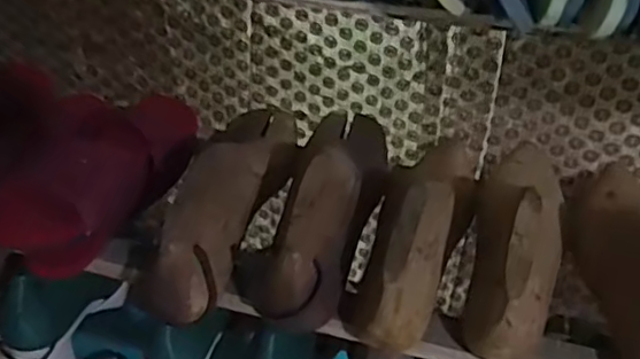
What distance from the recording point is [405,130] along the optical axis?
789mm

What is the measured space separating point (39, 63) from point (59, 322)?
1.385ft

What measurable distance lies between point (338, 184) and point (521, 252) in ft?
0.472

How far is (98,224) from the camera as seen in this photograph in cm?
51.7

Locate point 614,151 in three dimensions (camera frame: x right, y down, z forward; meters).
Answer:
(0.318, -0.030, 0.725)

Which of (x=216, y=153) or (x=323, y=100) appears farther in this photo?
(x=323, y=100)

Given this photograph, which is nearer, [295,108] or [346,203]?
[346,203]

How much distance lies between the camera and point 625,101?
0.696 metres

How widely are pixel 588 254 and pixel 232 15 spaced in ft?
1.563

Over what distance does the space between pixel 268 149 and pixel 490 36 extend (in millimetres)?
276

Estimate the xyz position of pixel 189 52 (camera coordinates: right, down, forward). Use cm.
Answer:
(-16.1, -15.7, 82.6)

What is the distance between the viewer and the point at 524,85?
717 millimetres

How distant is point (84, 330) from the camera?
0.971 m

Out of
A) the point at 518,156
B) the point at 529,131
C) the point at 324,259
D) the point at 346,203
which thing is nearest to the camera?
the point at 324,259

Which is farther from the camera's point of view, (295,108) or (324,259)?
(295,108)

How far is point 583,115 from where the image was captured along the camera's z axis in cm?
71.6

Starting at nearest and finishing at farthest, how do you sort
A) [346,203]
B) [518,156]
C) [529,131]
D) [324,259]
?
[324,259], [346,203], [518,156], [529,131]

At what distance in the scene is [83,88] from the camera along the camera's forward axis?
0.894 m

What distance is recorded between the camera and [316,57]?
778mm

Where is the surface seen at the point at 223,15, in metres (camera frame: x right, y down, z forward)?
(-0.113, -0.193, 0.786)

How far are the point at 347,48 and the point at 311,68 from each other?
0.050 m

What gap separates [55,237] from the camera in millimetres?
503

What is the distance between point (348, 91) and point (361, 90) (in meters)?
0.015
